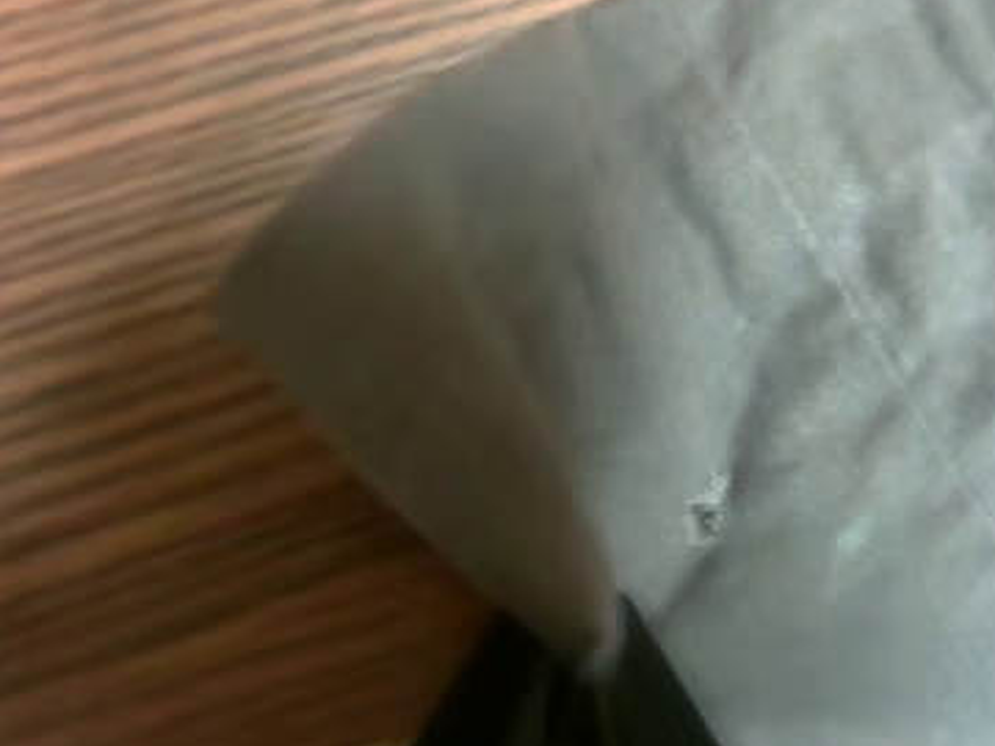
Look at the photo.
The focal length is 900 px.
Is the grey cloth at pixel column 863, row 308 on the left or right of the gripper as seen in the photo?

right

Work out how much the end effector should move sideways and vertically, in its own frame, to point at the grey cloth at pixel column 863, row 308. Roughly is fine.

1 in right, then 1 in up

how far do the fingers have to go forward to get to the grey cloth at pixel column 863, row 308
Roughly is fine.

roughly 1 in

